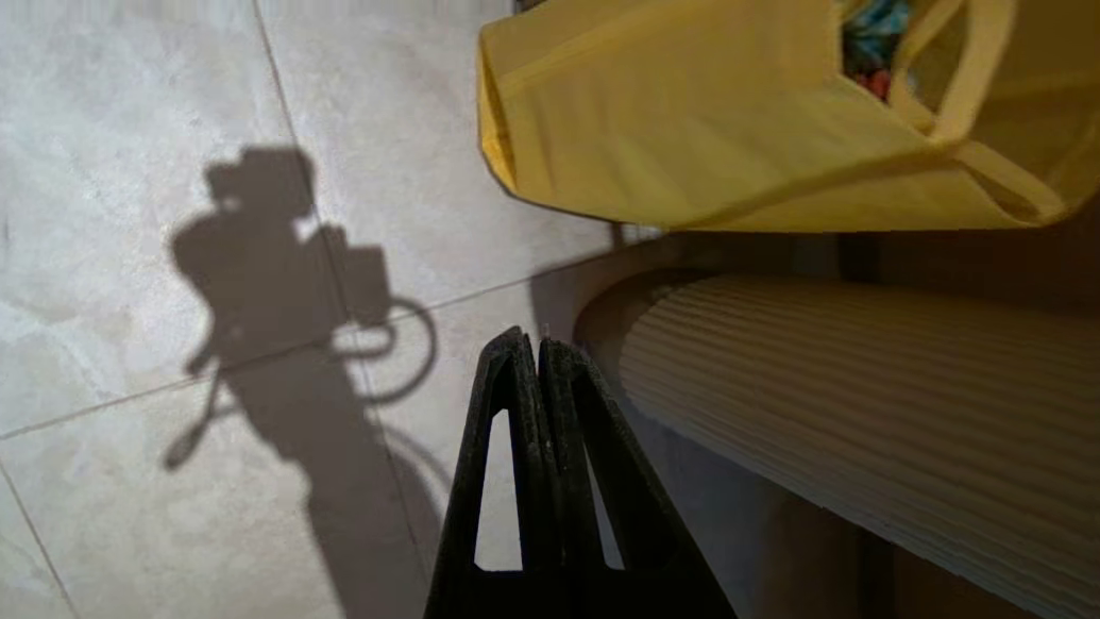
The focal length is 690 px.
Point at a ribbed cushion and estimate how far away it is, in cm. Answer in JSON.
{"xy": [865, 425], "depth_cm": 38.7}
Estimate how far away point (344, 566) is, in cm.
67.3
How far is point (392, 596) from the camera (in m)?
0.698
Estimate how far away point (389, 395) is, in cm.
65.4
